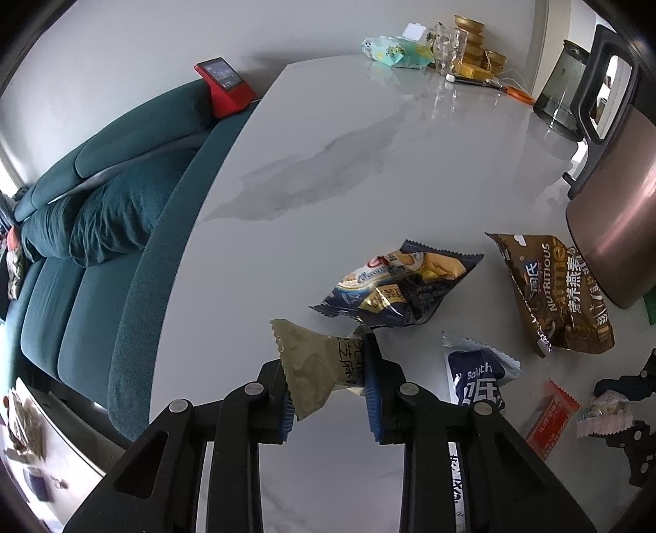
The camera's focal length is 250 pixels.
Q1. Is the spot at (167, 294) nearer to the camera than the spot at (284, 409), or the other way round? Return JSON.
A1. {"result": "spot at (284, 409)"}

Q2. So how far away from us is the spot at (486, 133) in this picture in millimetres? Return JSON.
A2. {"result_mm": 253}

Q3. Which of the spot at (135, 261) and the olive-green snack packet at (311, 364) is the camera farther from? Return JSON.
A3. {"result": "spot at (135, 261)"}

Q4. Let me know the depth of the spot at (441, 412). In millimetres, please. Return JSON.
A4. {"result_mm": 62}

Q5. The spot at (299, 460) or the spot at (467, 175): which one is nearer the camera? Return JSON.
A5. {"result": "spot at (299, 460)"}

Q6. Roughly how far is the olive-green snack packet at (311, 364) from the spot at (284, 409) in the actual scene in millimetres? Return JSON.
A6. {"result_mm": 20}

